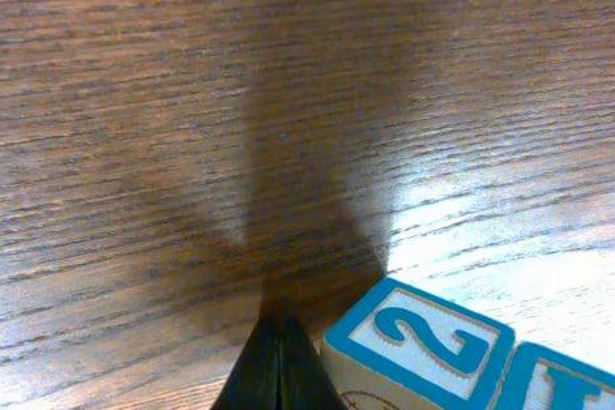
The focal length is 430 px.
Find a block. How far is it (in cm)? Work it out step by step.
Pixel: (415, 351)
Endpoints: (328, 330), (492, 397)
Size in the image = √((492 - 328)² + (397 - 330)²) = 177 px
Physical size ≈ 3.1 cm
Depth = focal length × physical size / size in the image = 430 × 3.1 / 177 = 7.5 cm
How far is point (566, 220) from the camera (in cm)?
11.6
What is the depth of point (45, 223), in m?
0.07
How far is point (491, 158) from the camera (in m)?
0.10
